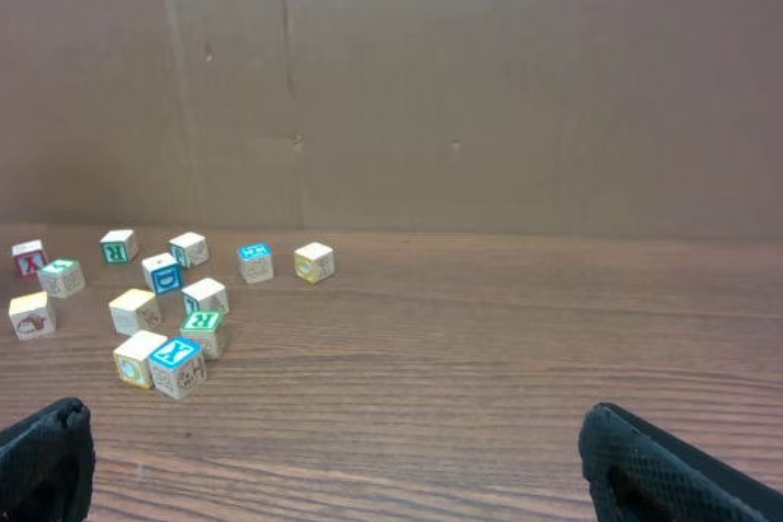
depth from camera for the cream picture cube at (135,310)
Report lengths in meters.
Around 0.434 meters.
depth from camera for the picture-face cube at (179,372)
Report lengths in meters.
Around 0.362 meters.
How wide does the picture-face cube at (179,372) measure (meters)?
Around 0.044 meters.
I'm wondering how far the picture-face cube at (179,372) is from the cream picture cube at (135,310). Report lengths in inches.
Around 4.0 inches.
